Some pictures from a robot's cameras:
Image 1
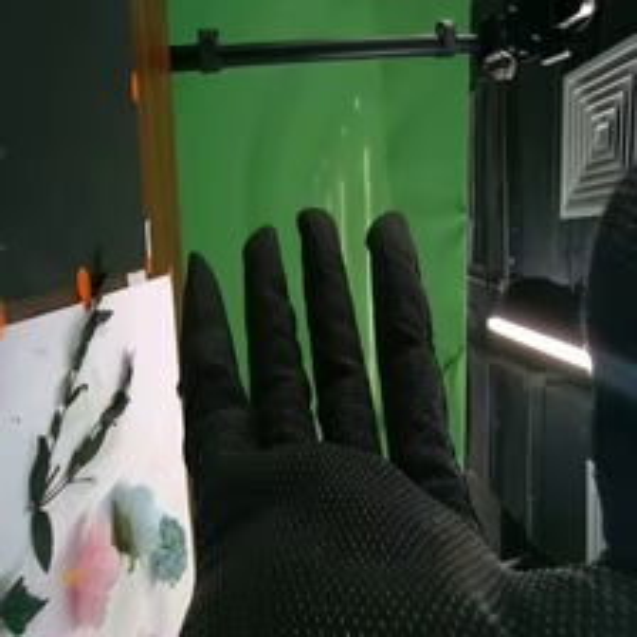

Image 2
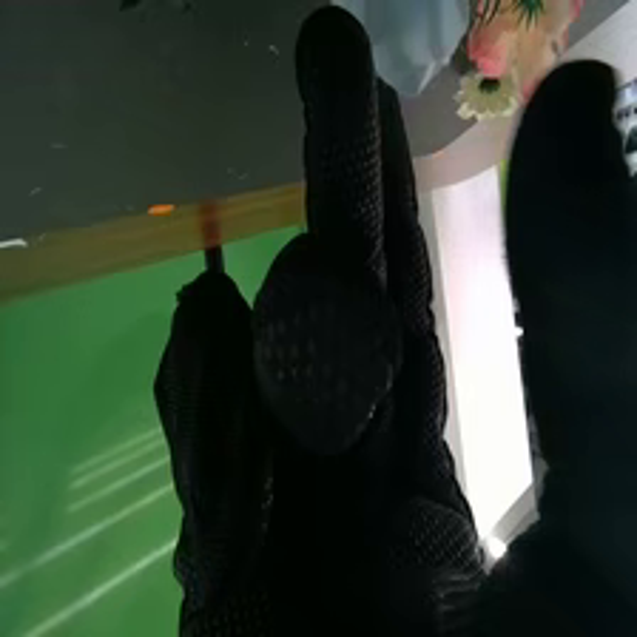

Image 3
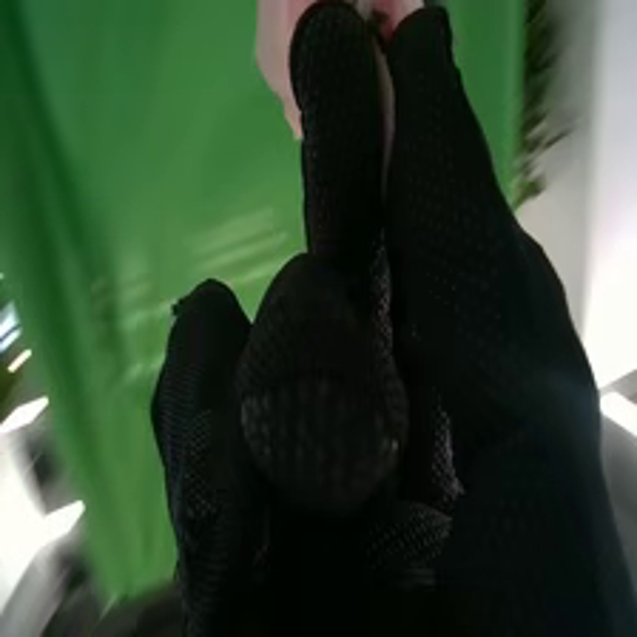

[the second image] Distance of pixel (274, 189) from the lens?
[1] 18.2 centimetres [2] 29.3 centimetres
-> [2]
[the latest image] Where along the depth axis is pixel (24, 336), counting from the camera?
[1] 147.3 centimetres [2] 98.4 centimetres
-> [2]
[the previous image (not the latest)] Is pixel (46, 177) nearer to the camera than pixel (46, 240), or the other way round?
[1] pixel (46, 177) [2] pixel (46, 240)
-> [1]
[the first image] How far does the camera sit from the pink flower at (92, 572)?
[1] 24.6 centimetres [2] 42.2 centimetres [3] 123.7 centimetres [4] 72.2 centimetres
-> [1]
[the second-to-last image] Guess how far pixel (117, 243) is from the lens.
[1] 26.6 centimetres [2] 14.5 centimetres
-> [1]
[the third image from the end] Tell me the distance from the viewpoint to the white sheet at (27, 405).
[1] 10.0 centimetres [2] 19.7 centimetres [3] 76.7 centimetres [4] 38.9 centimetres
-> [2]
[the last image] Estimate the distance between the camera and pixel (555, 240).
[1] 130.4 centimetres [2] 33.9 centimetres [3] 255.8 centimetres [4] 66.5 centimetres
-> [3]
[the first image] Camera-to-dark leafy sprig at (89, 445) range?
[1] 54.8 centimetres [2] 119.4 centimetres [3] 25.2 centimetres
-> [3]
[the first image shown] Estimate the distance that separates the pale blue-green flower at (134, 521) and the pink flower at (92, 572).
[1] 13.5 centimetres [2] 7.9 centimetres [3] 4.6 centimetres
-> [3]
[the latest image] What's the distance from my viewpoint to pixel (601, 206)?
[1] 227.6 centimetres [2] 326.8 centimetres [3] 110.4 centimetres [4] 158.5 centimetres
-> [1]
